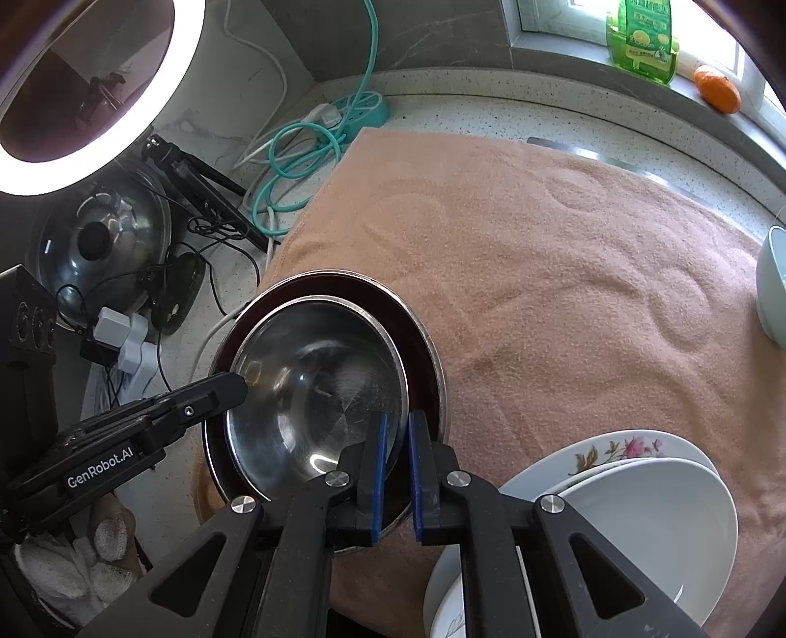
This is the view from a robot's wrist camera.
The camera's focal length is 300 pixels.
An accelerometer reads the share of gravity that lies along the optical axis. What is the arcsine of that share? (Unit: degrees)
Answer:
62
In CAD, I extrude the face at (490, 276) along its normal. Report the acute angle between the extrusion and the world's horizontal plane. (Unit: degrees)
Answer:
90
